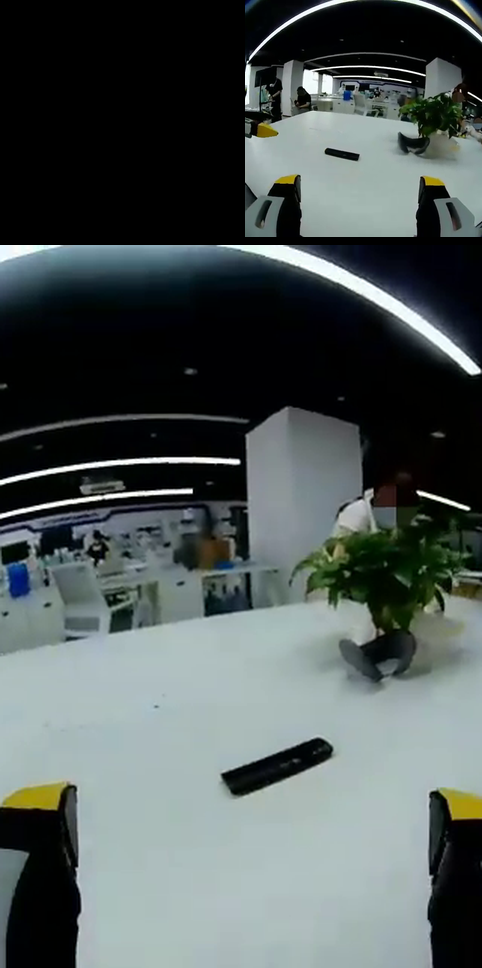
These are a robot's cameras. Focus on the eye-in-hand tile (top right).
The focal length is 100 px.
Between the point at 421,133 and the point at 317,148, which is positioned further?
the point at 421,133

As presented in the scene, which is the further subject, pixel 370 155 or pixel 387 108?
pixel 387 108

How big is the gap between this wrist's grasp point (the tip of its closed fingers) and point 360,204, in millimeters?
163

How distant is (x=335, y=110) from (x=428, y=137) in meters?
2.770

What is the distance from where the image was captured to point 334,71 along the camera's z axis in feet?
17.896

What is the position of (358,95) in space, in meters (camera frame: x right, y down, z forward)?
(-0.100, -0.515, 2.248)

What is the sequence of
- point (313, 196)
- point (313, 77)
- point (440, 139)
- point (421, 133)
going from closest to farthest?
point (313, 196) → point (440, 139) → point (421, 133) → point (313, 77)

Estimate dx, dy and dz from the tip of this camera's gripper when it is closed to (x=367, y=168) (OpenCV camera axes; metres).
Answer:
(0.010, 0.111, 0.220)

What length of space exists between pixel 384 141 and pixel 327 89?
5825mm

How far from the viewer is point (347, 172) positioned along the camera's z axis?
0.311 meters

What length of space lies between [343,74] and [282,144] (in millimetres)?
5768

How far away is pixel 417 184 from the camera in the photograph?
0.848 ft

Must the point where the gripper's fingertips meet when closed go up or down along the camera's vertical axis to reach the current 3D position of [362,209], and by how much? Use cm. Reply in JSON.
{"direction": "down", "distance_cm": 15.0}

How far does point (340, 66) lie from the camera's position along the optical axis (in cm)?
487.2

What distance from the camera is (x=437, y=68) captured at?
2.200 meters

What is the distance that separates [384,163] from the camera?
379 millimetres

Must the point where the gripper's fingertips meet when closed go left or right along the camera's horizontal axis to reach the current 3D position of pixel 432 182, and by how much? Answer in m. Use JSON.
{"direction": "right", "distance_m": 0.066}

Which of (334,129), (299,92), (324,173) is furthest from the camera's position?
(299,92)

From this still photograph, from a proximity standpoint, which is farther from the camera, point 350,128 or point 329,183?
point 350,128

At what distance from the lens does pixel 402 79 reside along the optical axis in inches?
206.65

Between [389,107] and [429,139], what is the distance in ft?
7.674

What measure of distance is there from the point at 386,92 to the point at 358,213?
5.717m

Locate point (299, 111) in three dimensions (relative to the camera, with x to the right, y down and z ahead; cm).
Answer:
(-165.1, -20.3, 234.5)

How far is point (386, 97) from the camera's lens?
18.072ft

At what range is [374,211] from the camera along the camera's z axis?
0.174 metres

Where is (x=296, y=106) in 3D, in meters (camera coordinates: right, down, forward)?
(-1.783, -0.371, 2.352)

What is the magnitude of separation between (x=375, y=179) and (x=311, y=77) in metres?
6.342
